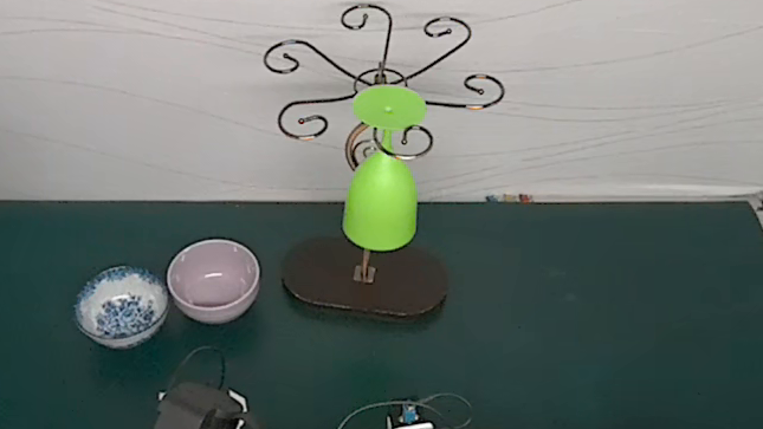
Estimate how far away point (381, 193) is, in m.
0.929
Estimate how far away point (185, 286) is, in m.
1.087
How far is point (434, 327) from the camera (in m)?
1.121
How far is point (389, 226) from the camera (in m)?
0.970
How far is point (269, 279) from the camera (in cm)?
112.2
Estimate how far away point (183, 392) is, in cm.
69.4
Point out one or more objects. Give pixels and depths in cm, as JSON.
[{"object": "black metal cup stand", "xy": [377, 267], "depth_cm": 113.7}, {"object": "pink bowl", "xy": [215, 281], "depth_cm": 110.3}, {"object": "green plastic goblet", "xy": [381, 189], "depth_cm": 92.7}, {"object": "blue patterned small bowl", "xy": [117, 309], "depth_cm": 110.3}]
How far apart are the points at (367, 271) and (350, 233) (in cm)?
15.7
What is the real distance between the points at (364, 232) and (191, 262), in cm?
24.6
